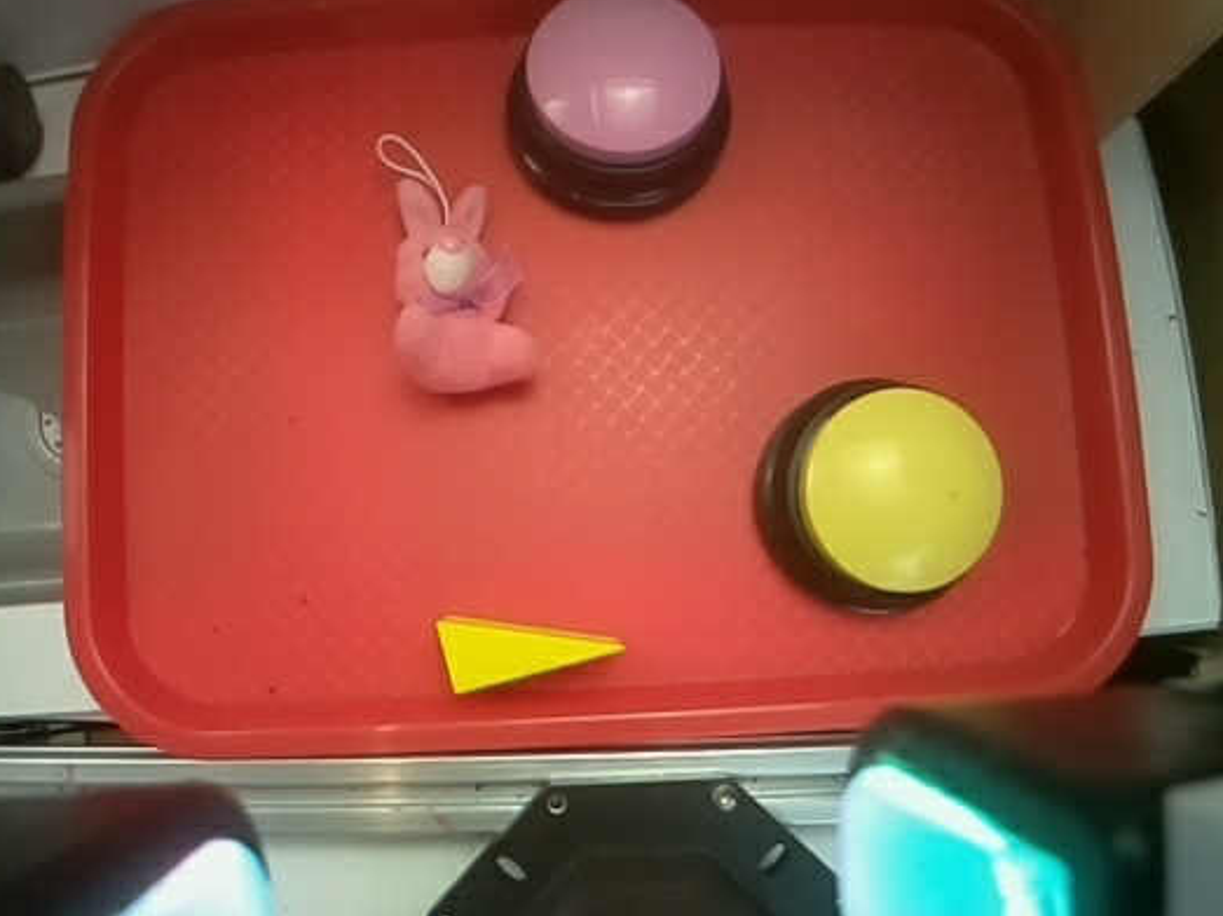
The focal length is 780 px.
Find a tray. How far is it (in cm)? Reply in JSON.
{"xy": [188, 570], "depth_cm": 29.9}
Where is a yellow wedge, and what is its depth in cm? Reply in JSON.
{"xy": [518, 652], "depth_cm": 27.7}
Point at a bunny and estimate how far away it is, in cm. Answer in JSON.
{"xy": [455, 305], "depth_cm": 28.8}
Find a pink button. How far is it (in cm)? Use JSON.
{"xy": [619, 80], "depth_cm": 28.0}
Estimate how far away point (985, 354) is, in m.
0.310
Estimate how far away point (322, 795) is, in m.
0.296
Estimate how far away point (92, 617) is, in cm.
28.7
